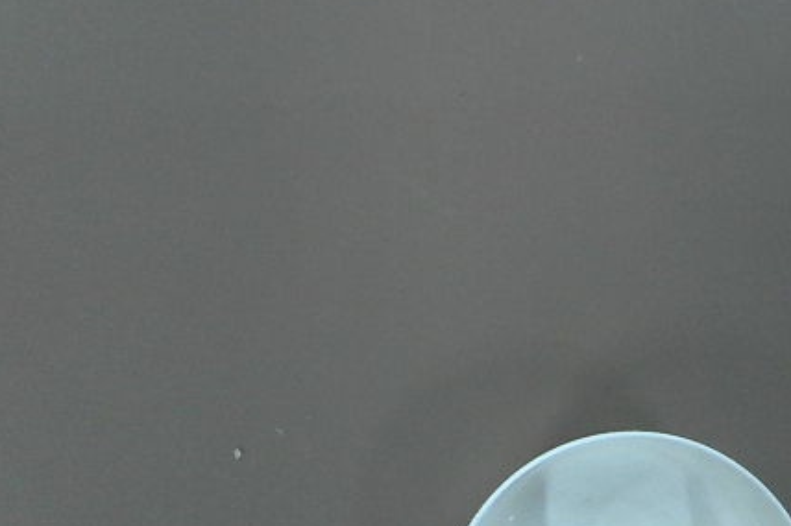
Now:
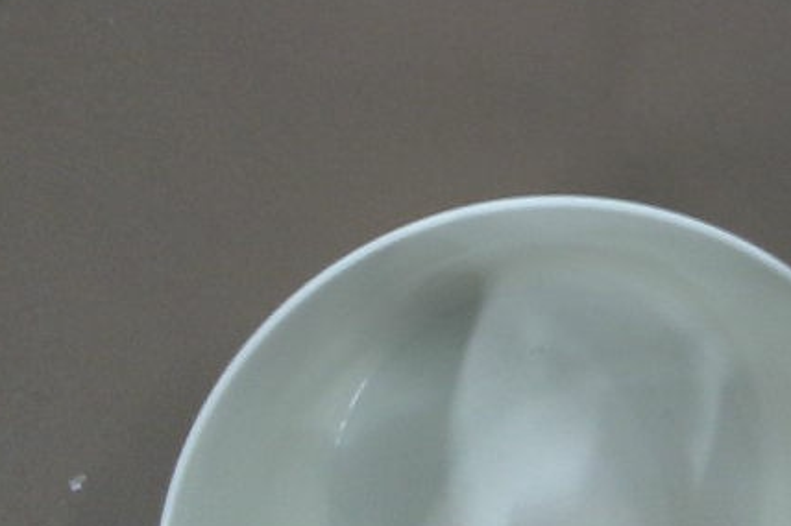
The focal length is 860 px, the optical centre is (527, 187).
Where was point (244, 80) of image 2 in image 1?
[390, 455]
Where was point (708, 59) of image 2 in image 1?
[630, 356]
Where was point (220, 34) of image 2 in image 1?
[369, 434]
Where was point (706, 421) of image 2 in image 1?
out of view
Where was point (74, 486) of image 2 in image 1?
out of view
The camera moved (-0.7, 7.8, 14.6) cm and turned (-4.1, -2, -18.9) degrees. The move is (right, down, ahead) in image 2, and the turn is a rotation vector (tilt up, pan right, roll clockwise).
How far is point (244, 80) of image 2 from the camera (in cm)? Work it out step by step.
Same point in image 1: (390, 455)
Lens distortion: small
Corrected for the turn = (390, 455) rotated by (4.1, 2, 18.9) degrees = (355, 336)
Parallax in y = 336 − 80 = 256 px
Pixels from centre = 336 − 187 = 149 px
Depth = (focal length × move down − pixels from centre × move ahead) / parallax = (860 × 7.8 − 149 × 14.6) / 256 = (6708 − 2175.4) / 256 = 4532.6 / 256 = 17.7 cm
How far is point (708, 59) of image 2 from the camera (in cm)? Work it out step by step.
Same point in image 1: (630, 356)
Lens distortion: small
Corrected for the turn = (630, 356) rotated by (4.1, 2, 18.9) degrees = (609, 323)
Parallax in y = 323 − 59 = 264 px
Pixels from centre = 323 − 187 = 136 px
Depth = (focal length × move down − pixels from centre × move ahead) / parallax = (860 × 7.8 − 136 × 14.6) / 264 = (6708 − 1985.6) / 264 = 4722.4 / 264 = 17.9 cm
